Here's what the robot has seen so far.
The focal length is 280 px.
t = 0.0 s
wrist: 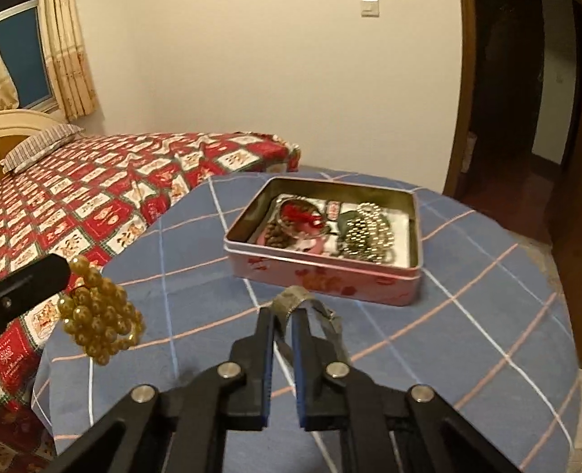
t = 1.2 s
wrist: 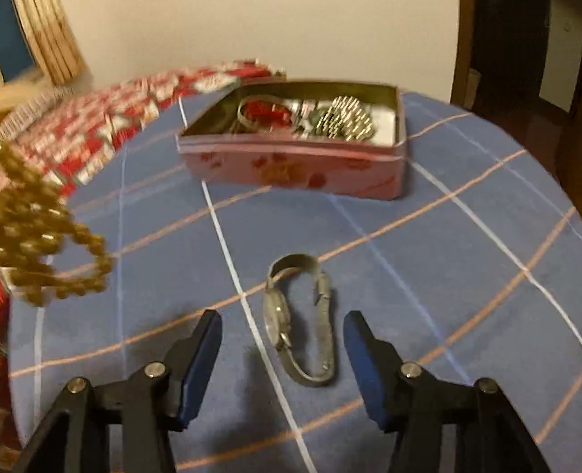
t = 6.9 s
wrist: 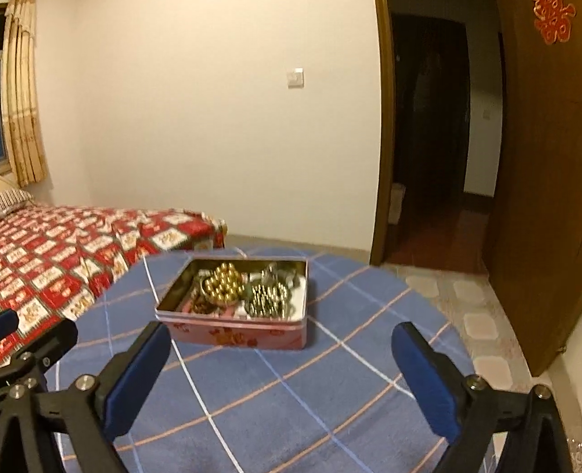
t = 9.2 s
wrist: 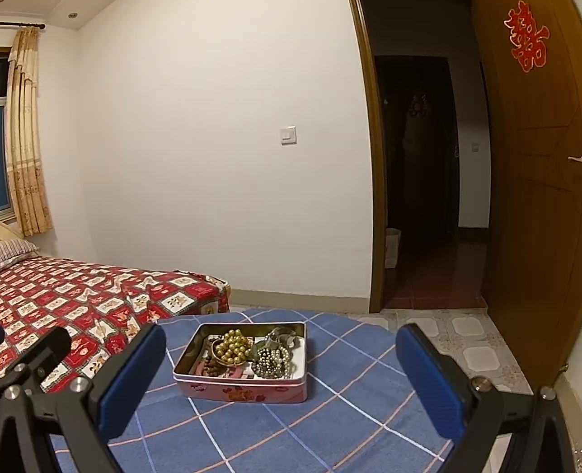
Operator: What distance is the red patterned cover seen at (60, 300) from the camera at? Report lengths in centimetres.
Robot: About 67.8cm.
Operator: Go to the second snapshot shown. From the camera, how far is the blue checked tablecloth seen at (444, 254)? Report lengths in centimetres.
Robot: About 16.9cm.
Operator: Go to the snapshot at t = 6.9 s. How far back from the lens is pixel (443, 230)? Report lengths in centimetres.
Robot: About 210.7cm.
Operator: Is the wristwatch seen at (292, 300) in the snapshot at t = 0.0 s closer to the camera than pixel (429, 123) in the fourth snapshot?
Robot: Yes.
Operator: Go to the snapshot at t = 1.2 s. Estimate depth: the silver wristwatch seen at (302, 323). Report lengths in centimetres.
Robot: About 15.2cm.
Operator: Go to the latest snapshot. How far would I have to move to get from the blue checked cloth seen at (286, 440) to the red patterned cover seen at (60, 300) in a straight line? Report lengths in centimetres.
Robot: About 87.2cm.
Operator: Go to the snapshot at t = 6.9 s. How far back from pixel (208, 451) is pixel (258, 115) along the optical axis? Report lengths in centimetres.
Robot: About 121.9cm.
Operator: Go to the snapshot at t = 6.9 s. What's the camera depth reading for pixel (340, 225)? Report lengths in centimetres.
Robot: About 157.6cm.
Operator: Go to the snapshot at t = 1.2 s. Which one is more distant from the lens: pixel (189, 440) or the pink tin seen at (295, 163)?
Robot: The pink tin seen at (295, 163).
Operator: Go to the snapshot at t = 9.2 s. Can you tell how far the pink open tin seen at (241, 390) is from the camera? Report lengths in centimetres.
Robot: About 33.9cm.
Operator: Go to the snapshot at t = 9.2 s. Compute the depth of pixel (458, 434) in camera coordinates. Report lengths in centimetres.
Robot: About 5.6cm.
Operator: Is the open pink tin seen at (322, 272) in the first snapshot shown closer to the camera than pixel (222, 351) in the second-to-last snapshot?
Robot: Yes.
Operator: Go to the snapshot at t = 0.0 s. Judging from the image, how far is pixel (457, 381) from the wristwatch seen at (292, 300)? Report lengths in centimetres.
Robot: About 17.7cm.
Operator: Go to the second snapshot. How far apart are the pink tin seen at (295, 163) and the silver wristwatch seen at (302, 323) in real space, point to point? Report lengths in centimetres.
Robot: About 12.0cm.
